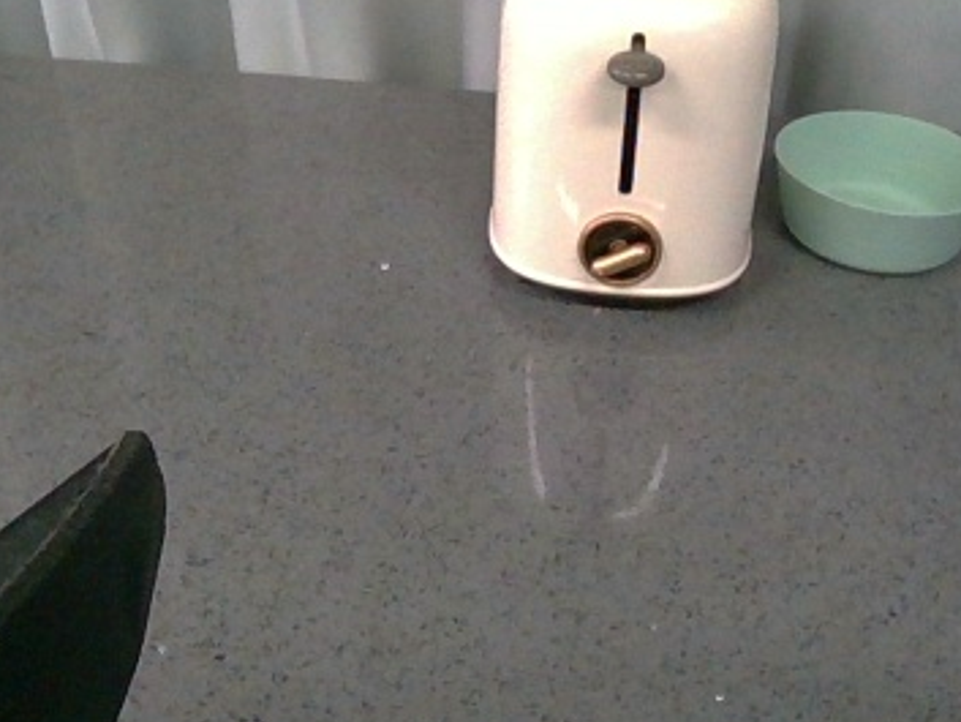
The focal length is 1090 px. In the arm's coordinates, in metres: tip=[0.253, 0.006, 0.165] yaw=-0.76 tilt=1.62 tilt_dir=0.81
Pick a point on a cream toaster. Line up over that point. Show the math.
Cream toaster: at (632, 88)
Spot straight below the gripper: below the picture
Offset right in the picture ≈ 0.058 m
Offset up in the picture ≈ 0.367 m
Picture right, in the arm's axes = (cos(yaw), sin(yaw)) = (cos(-0.76), sin(-0.76)) = (0.725, -0.689)
Picture up, in the arm's axes = (-sin(yaw), cos(yaw)) = (0.689, 0.725)
Move = offset right × picture right + offset up × picture up = 0.058 × (0.725, -0.689) + 0.367 × (0.689, 0.725) = (0.295, 0.226) m
Goal = tip + move = (0.253, 0.006) + (0.295, 0.226) = (0.548, 0.232) m
Distance to move = √(0.295² + 0.226²) = 0.372 m
Lined up to begin with (within 0.02 m)? 0.372 ≥ 0.02, so no
